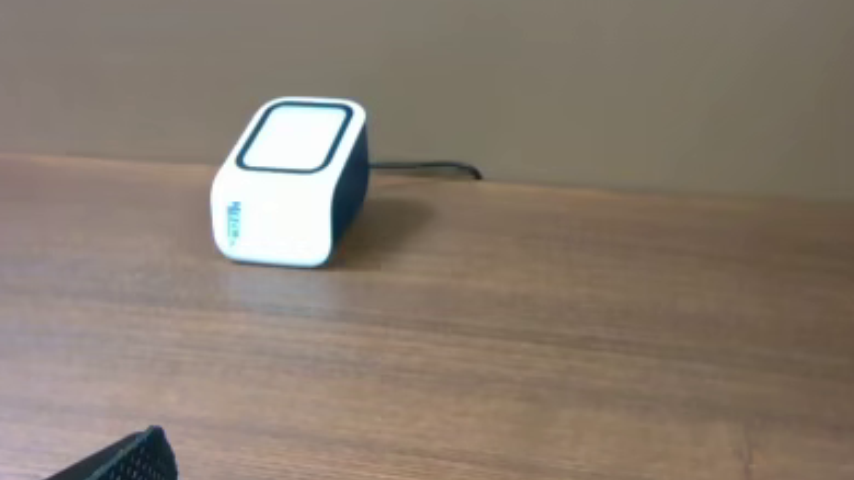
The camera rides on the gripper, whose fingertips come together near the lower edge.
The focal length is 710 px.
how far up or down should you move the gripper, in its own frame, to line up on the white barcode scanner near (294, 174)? down 11.2cm
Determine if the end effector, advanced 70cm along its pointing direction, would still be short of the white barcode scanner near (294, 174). no
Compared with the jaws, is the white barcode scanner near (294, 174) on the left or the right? left
